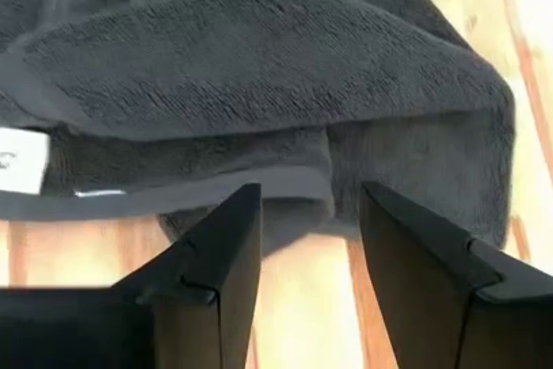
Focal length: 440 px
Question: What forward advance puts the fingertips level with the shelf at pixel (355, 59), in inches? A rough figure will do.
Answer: No shelf in view, so I can't say.

Question: How much more forward travel do the fingers need to be level with the tag at pixel (10, 158), in inches? A rough figure will do.
Answer: 6 in

